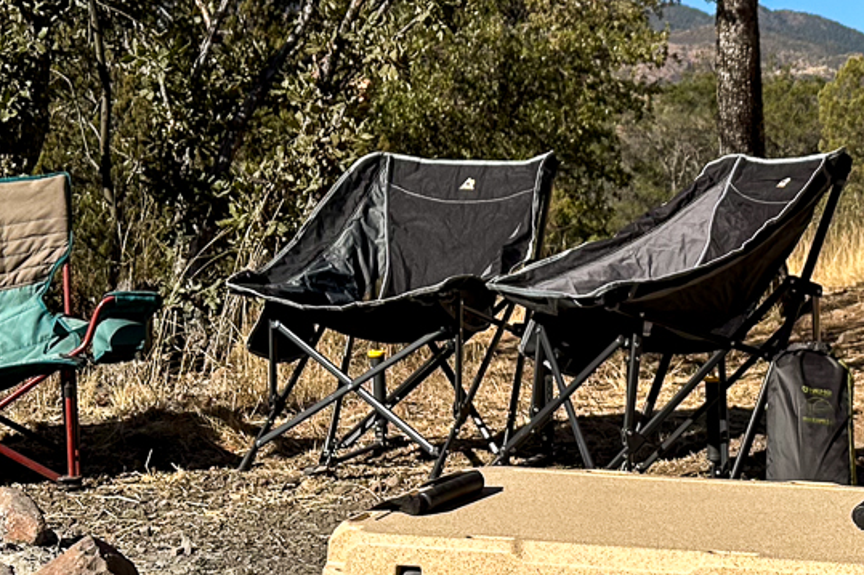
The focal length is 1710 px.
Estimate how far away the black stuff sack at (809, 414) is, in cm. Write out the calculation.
Edge pixels: (810, 345), (809, 481)
True size ≈ 33.3 cm
Size in the image = sqrt((810 - 809)^2 + (481 - 345)^2) = 136 px
Depth = focal length * true size / size in the image = 1710 * 33.3 / 136 = 418.7 cm
